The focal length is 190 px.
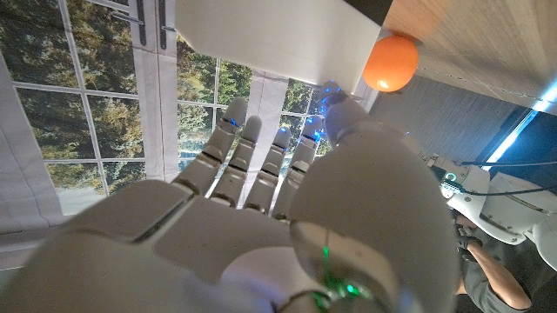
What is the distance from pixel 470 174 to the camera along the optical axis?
317 mm

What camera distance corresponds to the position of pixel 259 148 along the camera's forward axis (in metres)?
0.840

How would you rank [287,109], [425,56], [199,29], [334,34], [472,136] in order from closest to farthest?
[199,29]
[334,34]
[425,56]
[287,109]
[472,136]

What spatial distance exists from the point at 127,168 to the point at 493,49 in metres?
0.877

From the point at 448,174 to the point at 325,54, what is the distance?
0.980 feet

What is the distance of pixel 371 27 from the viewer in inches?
7.26

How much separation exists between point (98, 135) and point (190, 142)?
0.242 metres

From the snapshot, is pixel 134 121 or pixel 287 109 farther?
pixel 287 109

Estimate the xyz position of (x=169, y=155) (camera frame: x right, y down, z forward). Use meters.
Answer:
(-0.397, -0.027, 0.686)

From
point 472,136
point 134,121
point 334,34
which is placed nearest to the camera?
point 334,34

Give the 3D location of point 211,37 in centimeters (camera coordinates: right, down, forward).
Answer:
(-4.6, -7.5, 12.6)

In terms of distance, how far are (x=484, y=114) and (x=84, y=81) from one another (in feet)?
6.684

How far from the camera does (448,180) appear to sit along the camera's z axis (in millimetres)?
319

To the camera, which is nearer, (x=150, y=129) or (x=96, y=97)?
(x=96, y=97)

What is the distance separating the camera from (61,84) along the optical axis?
1.576ft

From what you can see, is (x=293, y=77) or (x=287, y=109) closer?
(x=293, y=77)

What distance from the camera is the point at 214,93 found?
0.649 m

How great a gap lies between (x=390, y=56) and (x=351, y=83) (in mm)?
152

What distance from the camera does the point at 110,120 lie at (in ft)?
1.842

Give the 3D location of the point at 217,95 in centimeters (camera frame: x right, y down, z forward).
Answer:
(-21.8, -21.3, 65.6)

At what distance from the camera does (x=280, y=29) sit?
0.144 m

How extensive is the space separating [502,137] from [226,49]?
6.104 feet

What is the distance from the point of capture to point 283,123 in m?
0.835
